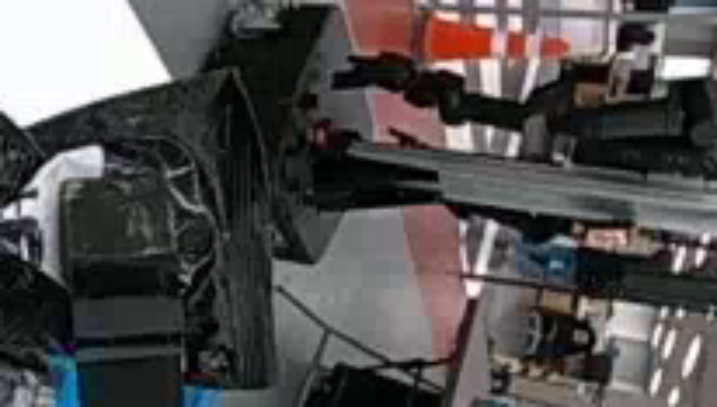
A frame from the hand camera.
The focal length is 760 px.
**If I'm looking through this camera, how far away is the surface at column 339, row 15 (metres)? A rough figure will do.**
2.1 meters

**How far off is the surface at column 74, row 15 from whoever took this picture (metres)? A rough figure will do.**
0.5 meters

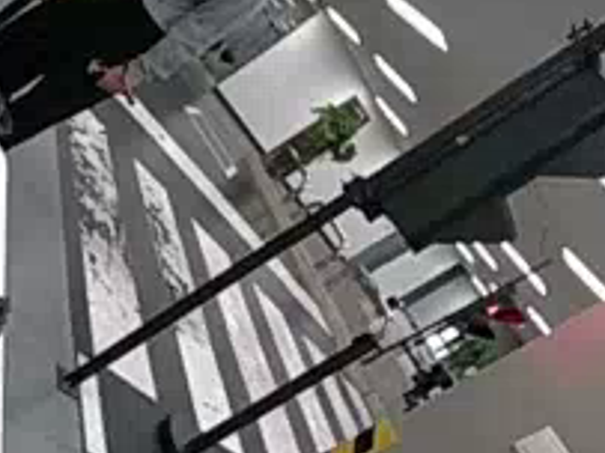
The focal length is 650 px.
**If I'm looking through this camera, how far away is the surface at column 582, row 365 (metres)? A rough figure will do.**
2.2 meters

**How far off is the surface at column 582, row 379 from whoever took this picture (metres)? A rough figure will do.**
2.2 meters

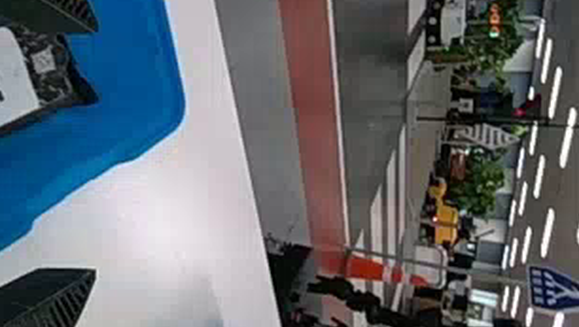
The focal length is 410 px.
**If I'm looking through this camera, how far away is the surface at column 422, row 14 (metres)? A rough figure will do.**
7.9 meters

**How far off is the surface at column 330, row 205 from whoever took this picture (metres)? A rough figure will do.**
3.6 meters

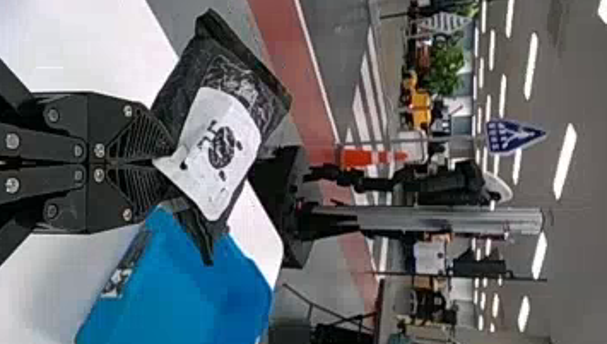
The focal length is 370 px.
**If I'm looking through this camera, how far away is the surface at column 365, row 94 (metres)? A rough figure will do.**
5.7 meters

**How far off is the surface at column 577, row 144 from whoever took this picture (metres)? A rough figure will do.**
4.8 meters

